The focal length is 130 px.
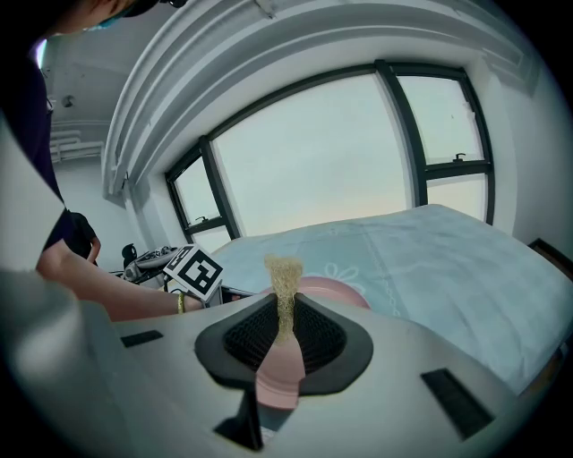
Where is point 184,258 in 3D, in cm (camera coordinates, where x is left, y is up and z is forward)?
(15.0, -4.7, 17.0)

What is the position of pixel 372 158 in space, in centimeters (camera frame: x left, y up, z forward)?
(-62.7, 50.3, 83.2)

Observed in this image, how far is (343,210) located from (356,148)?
0.489 meters

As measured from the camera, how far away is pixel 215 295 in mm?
185

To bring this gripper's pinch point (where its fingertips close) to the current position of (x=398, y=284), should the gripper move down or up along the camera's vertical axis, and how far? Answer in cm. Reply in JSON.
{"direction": "down", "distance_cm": 6.9}

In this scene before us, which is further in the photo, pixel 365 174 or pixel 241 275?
pixel 365 174

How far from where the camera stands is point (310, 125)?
0.884 meters

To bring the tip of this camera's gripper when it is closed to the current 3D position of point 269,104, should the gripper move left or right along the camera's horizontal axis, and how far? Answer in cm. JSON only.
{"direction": "left", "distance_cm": 13.6}

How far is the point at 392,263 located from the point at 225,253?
2.626 feet

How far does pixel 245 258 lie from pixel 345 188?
857mm

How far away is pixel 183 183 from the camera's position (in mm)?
1465

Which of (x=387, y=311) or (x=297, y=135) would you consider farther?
(x=297, y=135)

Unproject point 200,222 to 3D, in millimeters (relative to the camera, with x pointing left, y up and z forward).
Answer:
(1112, 65, 1576)

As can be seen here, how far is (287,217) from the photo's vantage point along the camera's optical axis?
1207 millimetres

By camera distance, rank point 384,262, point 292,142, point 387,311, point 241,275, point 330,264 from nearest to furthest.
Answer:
1. point 387,311
2. point 384,262
3. point 330,264
4. point 241,275
5. point 292,142

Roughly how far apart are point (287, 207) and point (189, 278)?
1.051 m

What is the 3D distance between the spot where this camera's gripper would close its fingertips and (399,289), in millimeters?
275

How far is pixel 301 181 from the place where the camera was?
1057mm

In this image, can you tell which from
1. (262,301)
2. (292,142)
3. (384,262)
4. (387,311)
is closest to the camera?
(262,301)

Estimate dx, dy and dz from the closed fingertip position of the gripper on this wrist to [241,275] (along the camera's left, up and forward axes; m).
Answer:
(0.161, -0.126, 0.370)

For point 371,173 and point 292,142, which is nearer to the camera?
point 371,173

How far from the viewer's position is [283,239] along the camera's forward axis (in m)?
0.737

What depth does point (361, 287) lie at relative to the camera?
0.870 ft

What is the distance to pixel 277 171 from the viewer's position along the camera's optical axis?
1091 mm

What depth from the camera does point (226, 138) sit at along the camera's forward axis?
3.677 ft

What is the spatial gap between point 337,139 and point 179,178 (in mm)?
1881

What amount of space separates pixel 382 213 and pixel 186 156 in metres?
2.086
